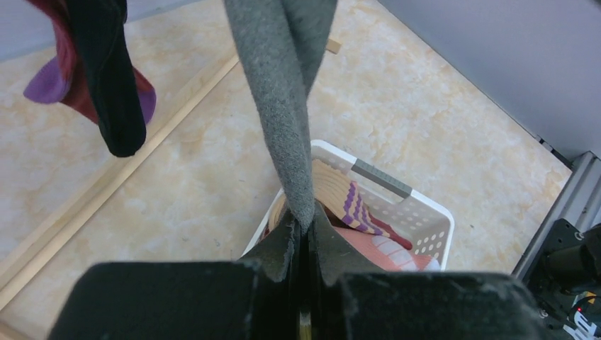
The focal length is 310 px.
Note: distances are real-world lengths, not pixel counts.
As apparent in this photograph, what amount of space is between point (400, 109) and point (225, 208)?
1.178 feet

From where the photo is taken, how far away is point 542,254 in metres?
0.47

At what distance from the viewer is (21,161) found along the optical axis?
0.37m

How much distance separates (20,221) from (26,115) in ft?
0.49

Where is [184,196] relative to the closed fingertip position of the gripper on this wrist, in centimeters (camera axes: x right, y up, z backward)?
(-15.8, -1.5, -24.9)

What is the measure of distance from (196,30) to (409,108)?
15.99 inches

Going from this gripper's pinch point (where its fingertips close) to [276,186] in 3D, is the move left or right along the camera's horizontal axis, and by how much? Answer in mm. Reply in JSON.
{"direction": "left", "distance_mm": 42}

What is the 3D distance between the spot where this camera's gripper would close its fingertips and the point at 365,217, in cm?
25.9

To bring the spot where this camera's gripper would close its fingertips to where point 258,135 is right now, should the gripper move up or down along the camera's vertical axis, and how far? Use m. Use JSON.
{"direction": "up", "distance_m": 0.072}

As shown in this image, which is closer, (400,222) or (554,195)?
(400,222)

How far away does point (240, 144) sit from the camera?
0.45 m

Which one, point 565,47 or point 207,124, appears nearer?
point 207,124

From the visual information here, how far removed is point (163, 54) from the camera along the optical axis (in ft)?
1.62

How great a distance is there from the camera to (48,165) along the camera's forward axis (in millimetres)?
377

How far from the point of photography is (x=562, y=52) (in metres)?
0.57

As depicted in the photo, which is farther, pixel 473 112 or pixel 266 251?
pixel 473 112

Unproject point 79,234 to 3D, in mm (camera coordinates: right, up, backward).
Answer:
(-262, -74, -351)

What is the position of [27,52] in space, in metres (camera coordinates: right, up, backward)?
(-0.403, 0.172, -0.440)

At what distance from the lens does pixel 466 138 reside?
56.7 centimetres

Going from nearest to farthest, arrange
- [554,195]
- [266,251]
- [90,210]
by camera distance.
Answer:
1. [266,251]
2. [90,210]
3. [554,195]

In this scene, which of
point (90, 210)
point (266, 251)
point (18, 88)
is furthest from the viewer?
point (18, 88)

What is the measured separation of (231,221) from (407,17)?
2.053ft

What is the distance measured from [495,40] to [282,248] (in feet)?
2.43

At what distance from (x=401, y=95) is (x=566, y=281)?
0.39 meters

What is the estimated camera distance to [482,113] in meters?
0.61

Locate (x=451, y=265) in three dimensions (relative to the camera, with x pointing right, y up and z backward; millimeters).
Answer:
(212, -139, -444)

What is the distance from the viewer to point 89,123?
1.354ft
